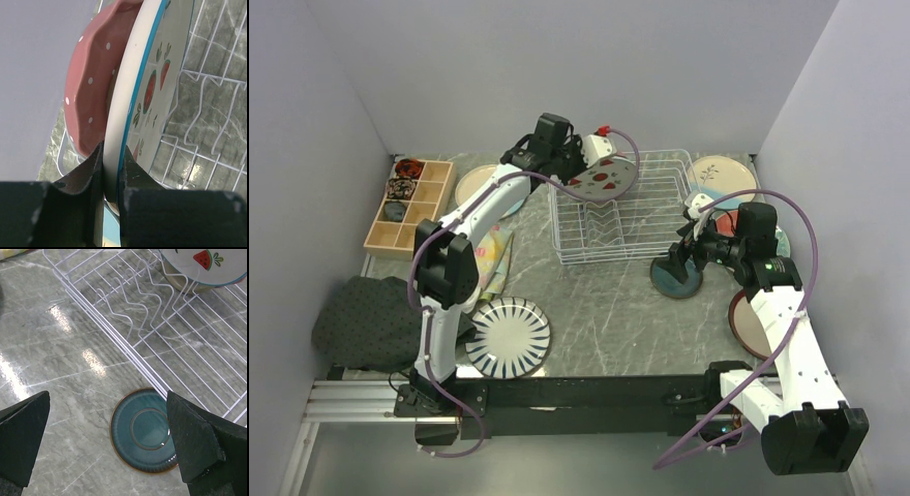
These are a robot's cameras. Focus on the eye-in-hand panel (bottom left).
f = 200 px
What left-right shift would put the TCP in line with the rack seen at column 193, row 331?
Right: 161 millimetres

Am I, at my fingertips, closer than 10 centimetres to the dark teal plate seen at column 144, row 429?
No

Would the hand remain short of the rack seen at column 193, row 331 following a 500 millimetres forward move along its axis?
No

